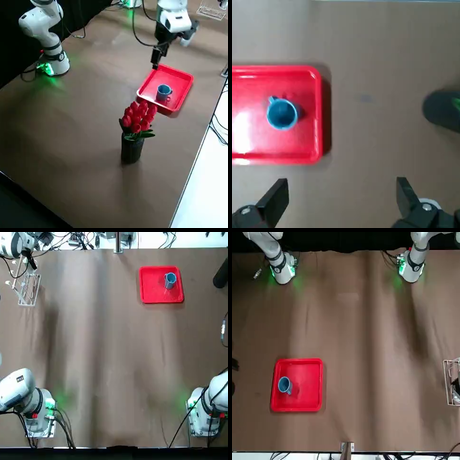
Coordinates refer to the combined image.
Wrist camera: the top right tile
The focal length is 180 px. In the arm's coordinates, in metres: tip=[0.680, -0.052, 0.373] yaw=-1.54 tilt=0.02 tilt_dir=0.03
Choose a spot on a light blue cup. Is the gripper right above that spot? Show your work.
Light blue cup: at (282, 115)
Where the gripper would land: (351, 121)
Error right in the image: about -0.190 m
Error up in the image: about 0.021 m
Image right, in the arm's axes = (cos(yaw), sin(yaw)) = (cos(-1.54), sin(-1.54)) = (0.031, -1.000)
Image up, in the arm's axes = (-sin(yaw), cos(yaw)) = (1.000, 0.031)
Move = error right * image right + error up * image up = -0.190 * (0.031, -1.000) + 0.021 * (1.000, 0.031) = (0.015, 0.191) m
Goal = tip + move = (0.680, -0.052) + (0.015, 0.191) = (0.695, 0.139) m
Length of the move = sqrt(0.015^2 + 0.191^2) = 0.192 m
Lined up (within 0.02 m)? 0.192 >= 0.02, so no
